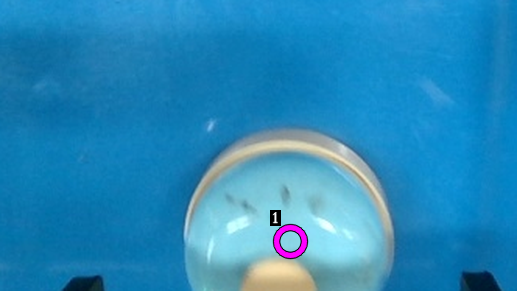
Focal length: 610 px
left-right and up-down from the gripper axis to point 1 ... 0.2 centimetres to the right, then 1.2 centimetres up
